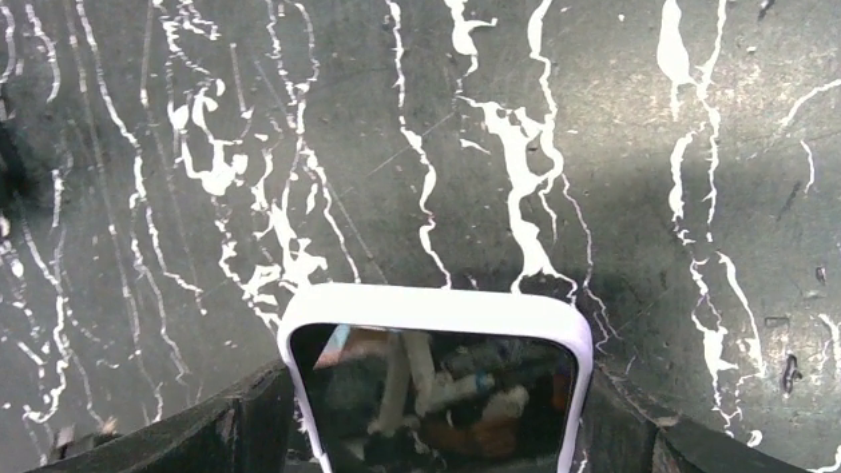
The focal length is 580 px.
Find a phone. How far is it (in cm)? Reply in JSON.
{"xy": [441, 373], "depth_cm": 14.1}
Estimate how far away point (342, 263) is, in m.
0.234
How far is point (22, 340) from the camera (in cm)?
30.0
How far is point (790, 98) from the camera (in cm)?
17.5
